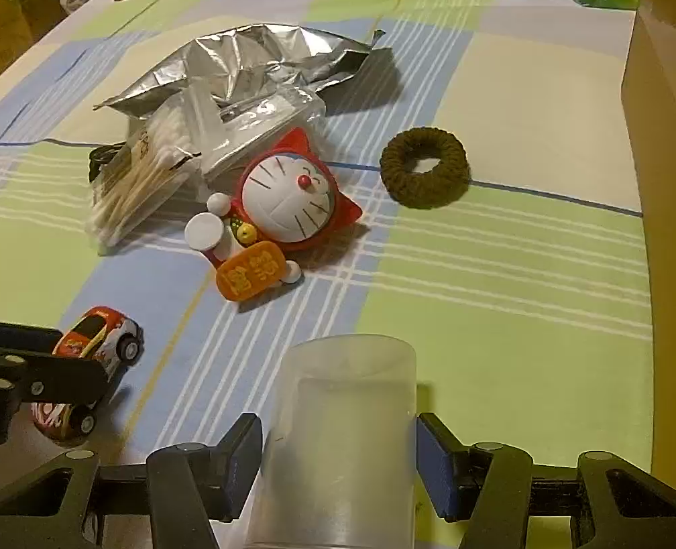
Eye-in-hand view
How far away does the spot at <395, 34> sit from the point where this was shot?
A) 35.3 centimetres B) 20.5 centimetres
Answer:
A
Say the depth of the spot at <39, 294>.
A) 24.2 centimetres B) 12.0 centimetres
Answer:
A
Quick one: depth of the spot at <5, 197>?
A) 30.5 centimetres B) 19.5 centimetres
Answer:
A
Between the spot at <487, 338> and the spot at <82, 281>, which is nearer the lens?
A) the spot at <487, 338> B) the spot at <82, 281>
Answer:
A
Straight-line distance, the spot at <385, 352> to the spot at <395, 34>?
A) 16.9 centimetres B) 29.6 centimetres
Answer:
B
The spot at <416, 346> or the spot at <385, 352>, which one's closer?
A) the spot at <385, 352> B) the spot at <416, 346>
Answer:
A
